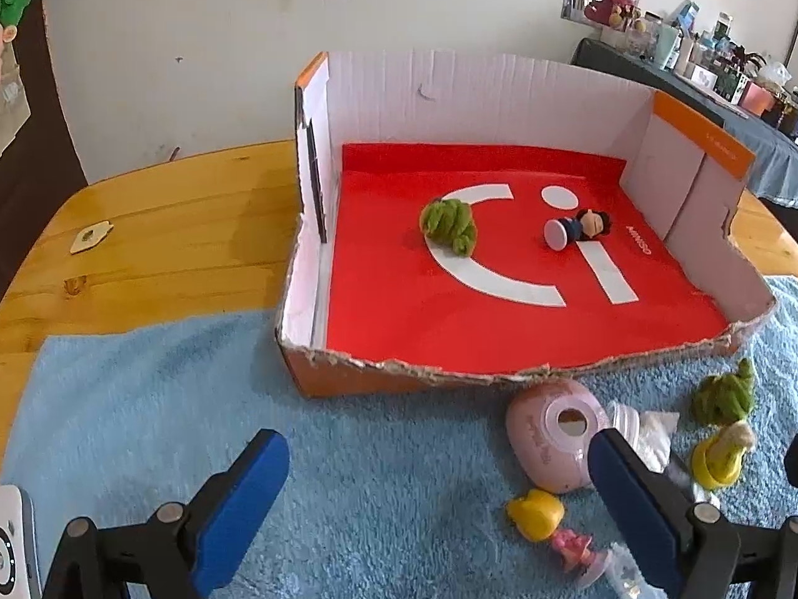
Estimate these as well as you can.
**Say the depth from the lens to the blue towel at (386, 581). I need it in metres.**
0.126 m from the camera.

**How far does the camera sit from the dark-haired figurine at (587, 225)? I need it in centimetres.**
I'd estimate 25.5 cm.

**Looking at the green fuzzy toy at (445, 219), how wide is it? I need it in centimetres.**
Somewhere near 3.7 cm.

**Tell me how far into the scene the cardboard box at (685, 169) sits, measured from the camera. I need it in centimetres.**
24.0 cm.

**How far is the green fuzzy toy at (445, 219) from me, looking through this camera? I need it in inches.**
Around 8.9 in.

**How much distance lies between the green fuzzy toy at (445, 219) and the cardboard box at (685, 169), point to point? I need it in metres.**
Close to 0.202 m.

